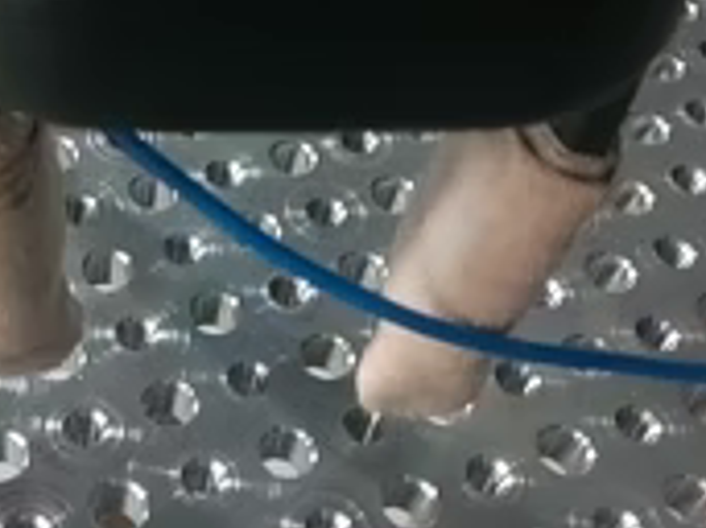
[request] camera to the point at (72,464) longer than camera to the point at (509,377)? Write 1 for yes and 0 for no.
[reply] 0
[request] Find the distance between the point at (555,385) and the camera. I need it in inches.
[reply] 9 inches.
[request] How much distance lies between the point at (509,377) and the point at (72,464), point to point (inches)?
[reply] 3 inches.
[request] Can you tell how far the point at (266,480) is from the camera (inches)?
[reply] 8 inches.
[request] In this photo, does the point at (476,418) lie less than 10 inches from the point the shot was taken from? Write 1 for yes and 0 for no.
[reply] 1
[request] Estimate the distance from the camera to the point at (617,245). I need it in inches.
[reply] 9 inches.
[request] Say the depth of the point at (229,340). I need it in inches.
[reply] 8 inches.
